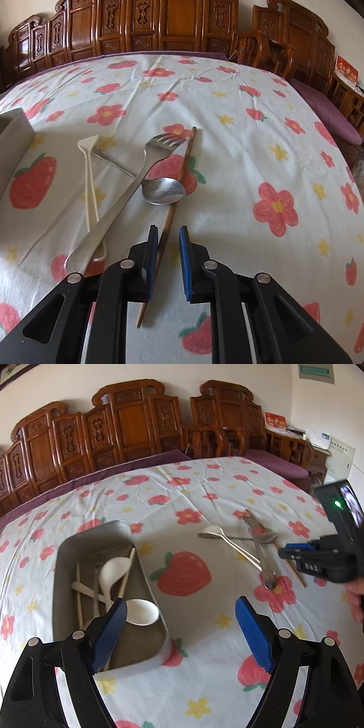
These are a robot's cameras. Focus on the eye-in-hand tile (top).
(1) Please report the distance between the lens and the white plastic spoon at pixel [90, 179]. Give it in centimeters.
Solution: 15.1 cm
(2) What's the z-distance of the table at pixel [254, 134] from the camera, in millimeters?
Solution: 209 mm
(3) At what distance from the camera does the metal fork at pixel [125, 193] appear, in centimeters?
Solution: 14.2 cm
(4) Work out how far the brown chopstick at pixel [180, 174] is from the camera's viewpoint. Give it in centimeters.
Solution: 16.3 cm
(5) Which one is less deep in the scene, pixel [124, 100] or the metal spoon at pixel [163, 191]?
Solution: The metal spoon at pixel [163, 191]
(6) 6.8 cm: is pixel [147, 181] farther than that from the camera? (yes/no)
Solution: Yes
